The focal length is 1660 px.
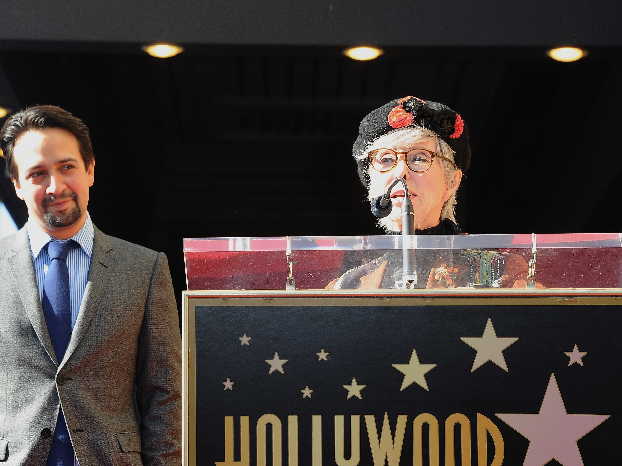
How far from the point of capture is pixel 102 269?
4.23 meters

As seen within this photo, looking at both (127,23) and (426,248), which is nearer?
(426,248)

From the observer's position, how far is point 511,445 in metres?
2.12

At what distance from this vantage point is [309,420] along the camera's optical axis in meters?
2.15

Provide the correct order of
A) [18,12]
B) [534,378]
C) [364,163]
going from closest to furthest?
[534,378] < [364,163] < [18,12]

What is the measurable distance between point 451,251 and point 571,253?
16 cm

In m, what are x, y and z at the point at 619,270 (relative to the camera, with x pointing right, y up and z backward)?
(0.41, -0.05, -2.23)

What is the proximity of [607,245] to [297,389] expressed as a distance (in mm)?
454

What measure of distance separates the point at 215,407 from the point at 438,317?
0.31 metres

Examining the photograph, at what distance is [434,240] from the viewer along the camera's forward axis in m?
2.23

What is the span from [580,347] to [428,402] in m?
0.21

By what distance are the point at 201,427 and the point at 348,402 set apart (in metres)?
0.19

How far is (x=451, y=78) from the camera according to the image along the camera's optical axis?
722cm

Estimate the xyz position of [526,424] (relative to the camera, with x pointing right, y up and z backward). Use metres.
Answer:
(0.28, -0.24, -2.13)

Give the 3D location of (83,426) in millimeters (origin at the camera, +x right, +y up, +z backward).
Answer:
(-529, -450, -3855)

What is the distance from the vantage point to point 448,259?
2.24 m

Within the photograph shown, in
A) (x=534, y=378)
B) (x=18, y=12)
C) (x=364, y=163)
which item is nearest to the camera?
(x=534, y=378)

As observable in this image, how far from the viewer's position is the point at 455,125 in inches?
139

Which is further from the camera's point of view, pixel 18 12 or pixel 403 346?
pixel 18 12

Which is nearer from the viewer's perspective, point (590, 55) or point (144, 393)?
point (144, 393)

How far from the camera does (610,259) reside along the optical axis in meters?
2.22

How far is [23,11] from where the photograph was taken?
7063mm

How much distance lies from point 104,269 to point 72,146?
1.17 feet
